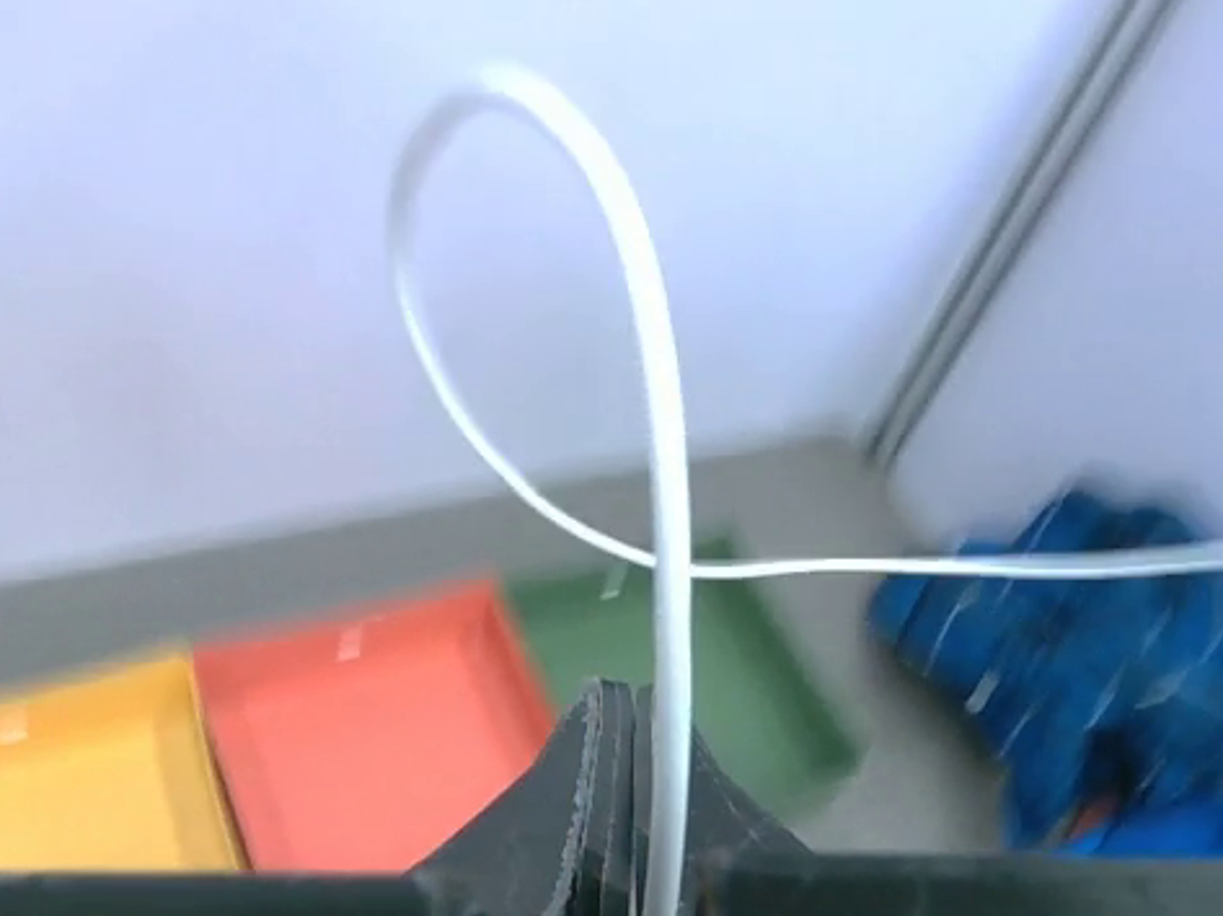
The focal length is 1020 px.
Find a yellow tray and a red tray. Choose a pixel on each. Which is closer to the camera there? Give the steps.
Yellow tray: pixel (84, 772), depth ≈ 57.5 cm
Red tray: pixel (371, 728), depth ≈ 64.1 cm
Depths: 57.5 < 64.1
Answer: yellow tray
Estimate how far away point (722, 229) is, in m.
0.682
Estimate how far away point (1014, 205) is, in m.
0.774
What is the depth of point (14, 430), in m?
0.560
